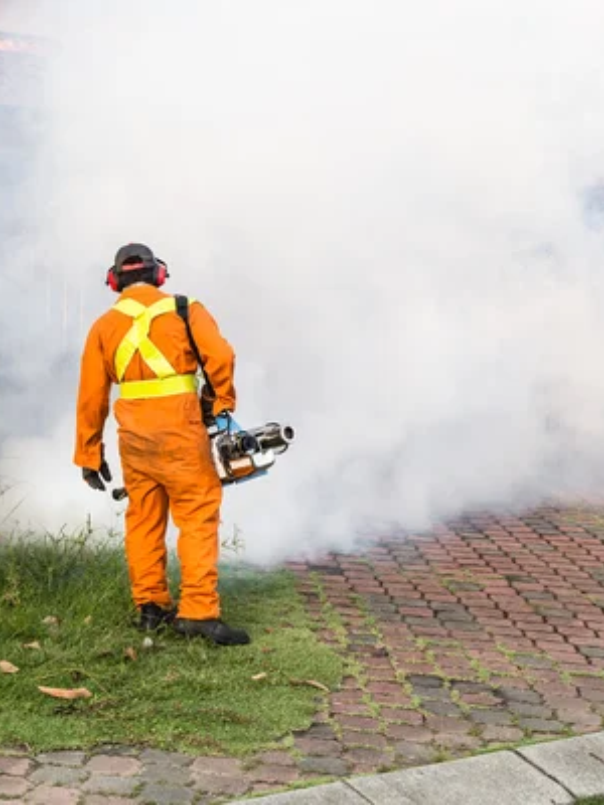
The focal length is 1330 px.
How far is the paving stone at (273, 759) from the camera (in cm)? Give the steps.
Endpoints: (250, 759), (295, 759)
True span ≈ 13.5 cm
Span in the image = 295 − 250 = 45 px
Distance from the camera = focal length × true span ÷ span in the image = 1330 × 13.5 ÷ 45 = 399.0 cm
